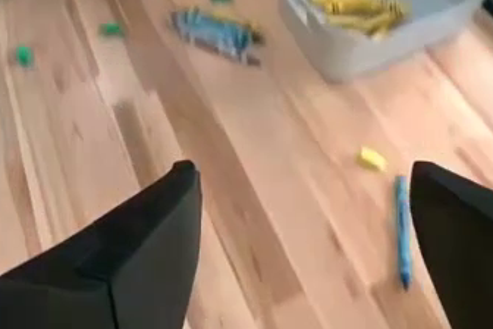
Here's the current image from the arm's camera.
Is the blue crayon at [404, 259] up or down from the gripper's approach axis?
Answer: Down
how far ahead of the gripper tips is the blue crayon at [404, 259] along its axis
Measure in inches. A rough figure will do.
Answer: Approximately 8 inches
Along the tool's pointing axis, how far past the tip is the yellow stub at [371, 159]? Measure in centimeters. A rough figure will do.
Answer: Approximately 28 centimeters
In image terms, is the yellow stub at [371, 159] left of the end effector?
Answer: No
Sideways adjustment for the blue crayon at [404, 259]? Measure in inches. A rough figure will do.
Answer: Right by 4 inches
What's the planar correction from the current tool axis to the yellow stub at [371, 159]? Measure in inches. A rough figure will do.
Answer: Right by 3 inches; down by 6 inches
